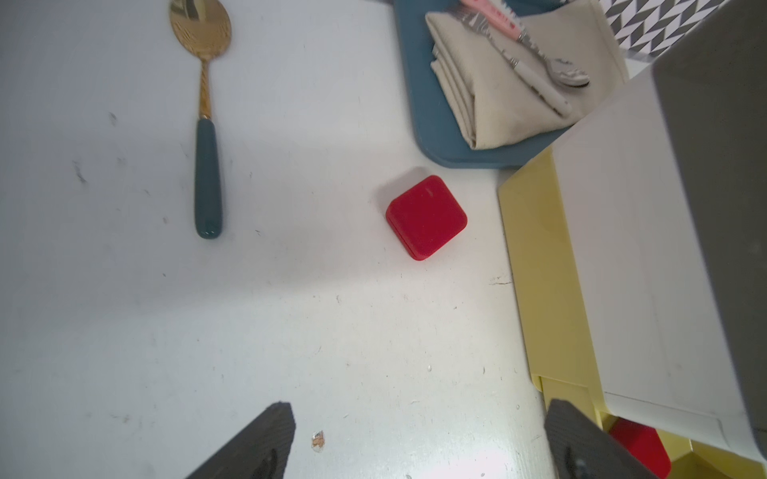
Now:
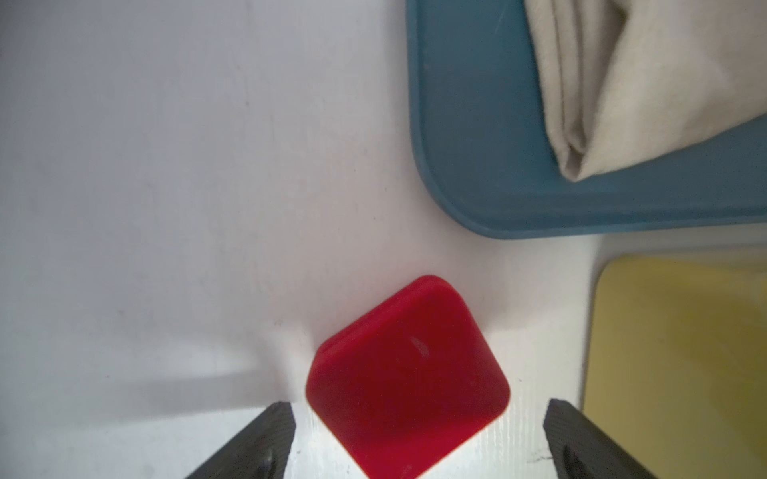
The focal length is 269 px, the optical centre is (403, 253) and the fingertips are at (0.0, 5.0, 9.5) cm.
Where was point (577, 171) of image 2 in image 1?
[474, 146]
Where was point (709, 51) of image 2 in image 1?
[508, 107]
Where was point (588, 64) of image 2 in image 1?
[470, 113]
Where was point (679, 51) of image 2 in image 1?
[496, 107]
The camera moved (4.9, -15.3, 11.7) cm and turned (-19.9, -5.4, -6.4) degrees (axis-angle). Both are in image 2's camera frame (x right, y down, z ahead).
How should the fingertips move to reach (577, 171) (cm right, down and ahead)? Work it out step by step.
Match in image 1: (474, 146)
Lens distortion: small, but non-square pixels can throw off triangulation
Depth ≈ 10.3 cm
Right of the camera ≈ 6.6 cm
Down from the camera ≈ -3.0 cm
From the fingertips = (right, down, depth) - fingertips = (6.6, -3.0, 10.3) - (0.0, 5.0, 9.5) = (6.6, -8.0, 0.8) cm
Between the fingers? no
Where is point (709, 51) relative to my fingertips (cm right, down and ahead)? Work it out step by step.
Match in image 1: (508, 107)
Lens distortion: small, but non-square pixels can throw off triangulation
Depth ≈ 9.5 cm
Right of the camera ≈ 10.8 cm
Down from the camera ≈ -6.8 cm
From the fingertips = (right, down, depth) - fingertips = (10.8, -6.8, 9.5) - (0.0, 5.0, 9.5) = (10.8, -11.8, 0.0) cm
Between the fingers? no
